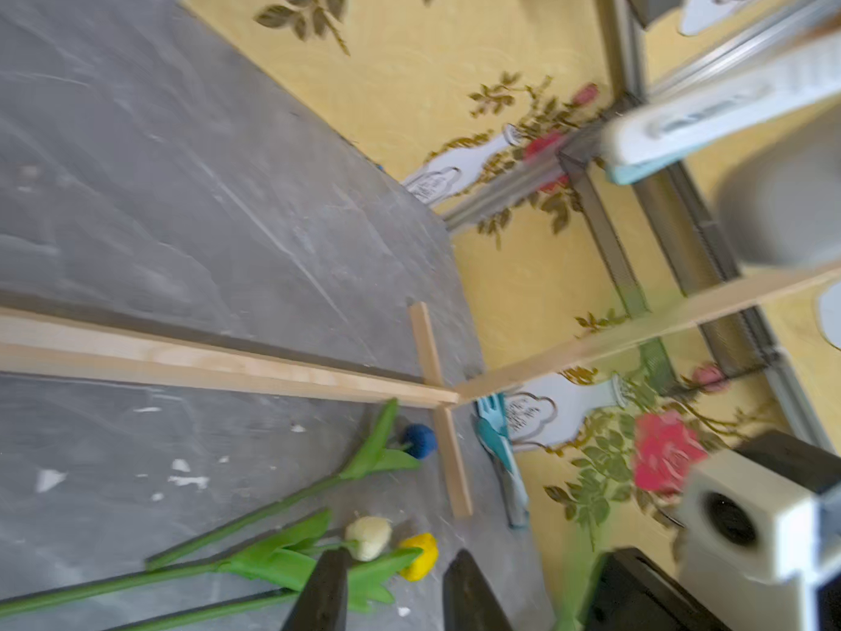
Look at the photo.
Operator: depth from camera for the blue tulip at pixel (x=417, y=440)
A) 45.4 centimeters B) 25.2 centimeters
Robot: A
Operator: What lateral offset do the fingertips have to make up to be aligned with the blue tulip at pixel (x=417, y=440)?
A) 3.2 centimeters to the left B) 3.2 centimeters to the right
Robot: B
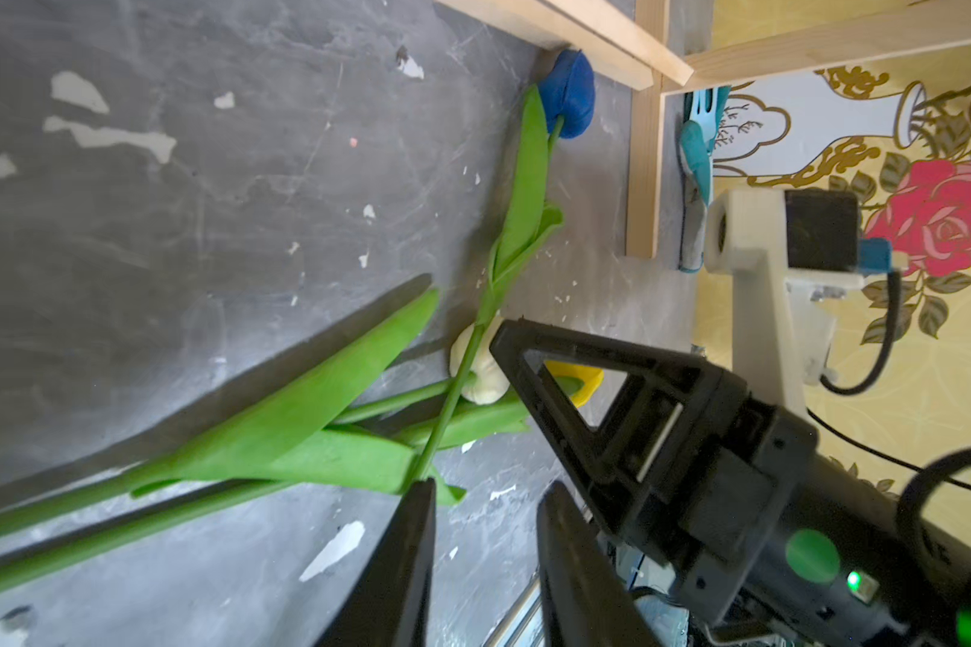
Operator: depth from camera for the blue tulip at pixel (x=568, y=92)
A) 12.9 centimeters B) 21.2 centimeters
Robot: B
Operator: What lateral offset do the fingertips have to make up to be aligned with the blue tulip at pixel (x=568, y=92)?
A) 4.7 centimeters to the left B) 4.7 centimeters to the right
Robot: B
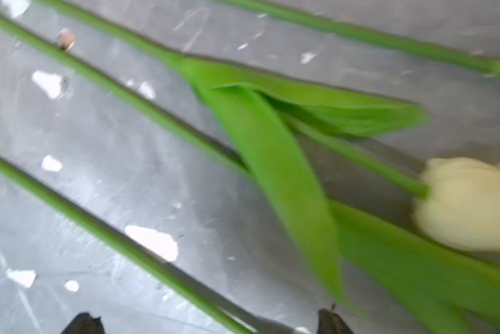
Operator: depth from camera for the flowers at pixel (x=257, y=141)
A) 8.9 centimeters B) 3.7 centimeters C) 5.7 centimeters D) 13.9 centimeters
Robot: D
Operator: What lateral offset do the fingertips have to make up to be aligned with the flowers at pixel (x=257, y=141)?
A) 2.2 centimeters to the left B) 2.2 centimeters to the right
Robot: B
